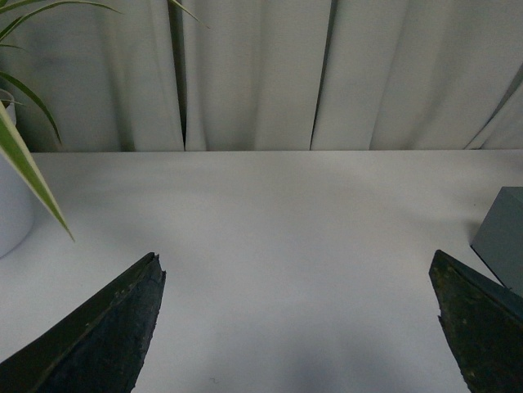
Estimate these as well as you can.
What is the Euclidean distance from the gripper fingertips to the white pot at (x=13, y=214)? About 34.4 centimetres
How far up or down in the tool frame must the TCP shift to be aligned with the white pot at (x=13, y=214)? 10.6 centimetres down
